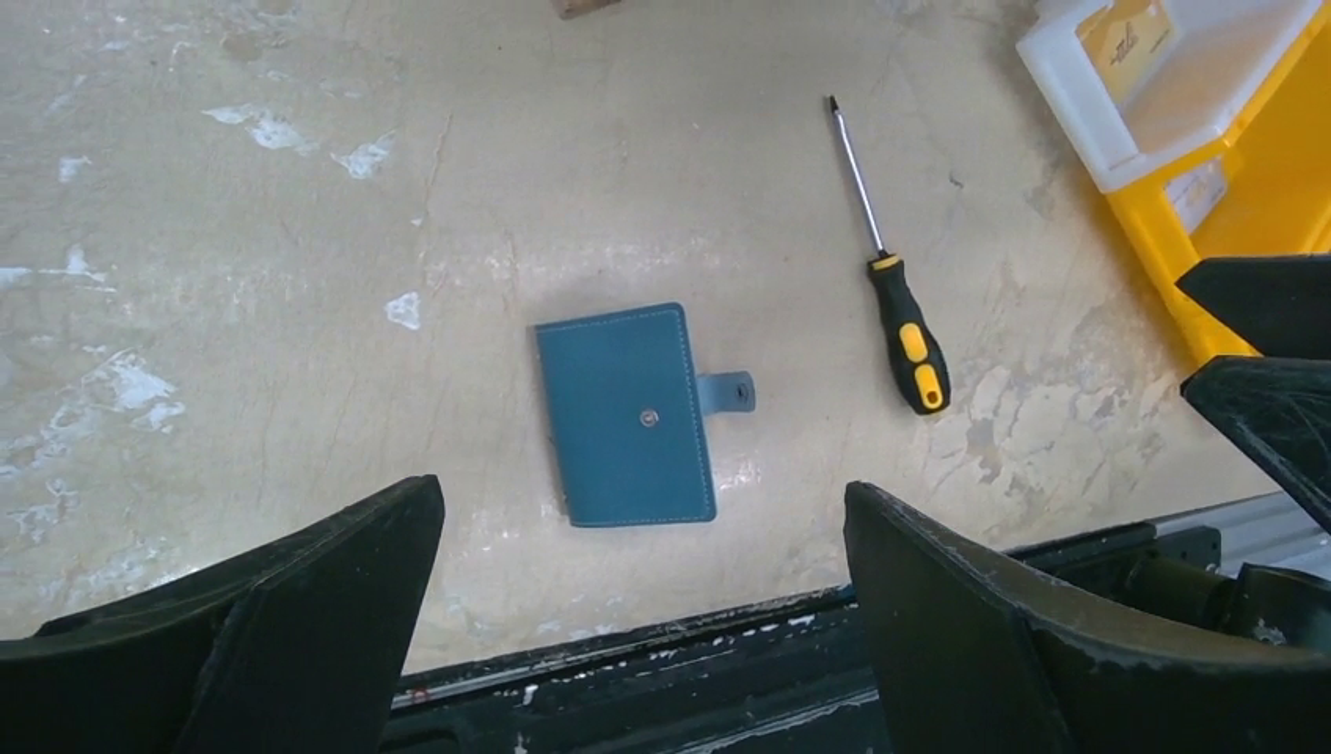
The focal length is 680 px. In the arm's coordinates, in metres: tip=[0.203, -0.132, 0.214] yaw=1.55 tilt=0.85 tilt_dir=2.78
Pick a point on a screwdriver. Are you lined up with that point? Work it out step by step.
Screwdriver: pixel (917, 362)
Spot straight below the gripper: (506, 410)
Error right in the image: about 0.237 m
Error up in the image: about 0.025 m
Image right, in the arm's axes = (cos(yaw), sin(yaw)) = (cos(1.55), sin(1.55)) = (0.021, 1.000)
Image up, in the arm's axes = (-sin(yaw), cos(yaw)) = (-1.000, 0.021)
Move = error right * image right + error up * image up = 0.237 * (0.021, 1.000) + 0.025 * (-1.000, 0.021) = (-0.020, 0.238) m
New position = tip + move = (0.203, -0.132) + (-0.020, 0.238) = (0.183, 0.106) m
Distance to move = sqrt((-0.020)^2 + 0.238^2) = 0.239 m
Lined up (within 0.02 m)? 0.239 >= 0.02, so no
